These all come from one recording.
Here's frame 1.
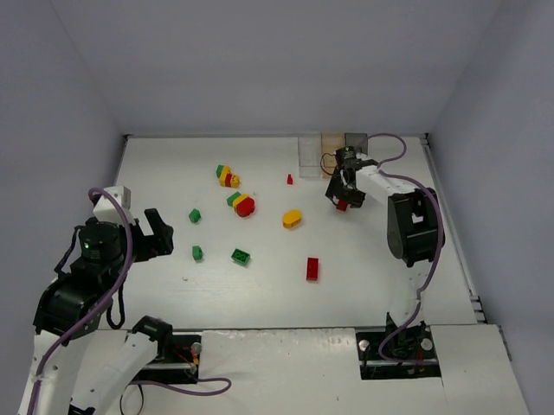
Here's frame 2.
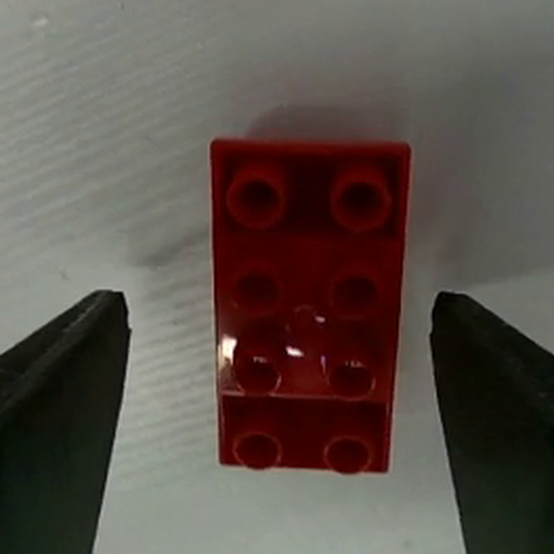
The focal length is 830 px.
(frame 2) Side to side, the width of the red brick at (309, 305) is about 0.03 m.
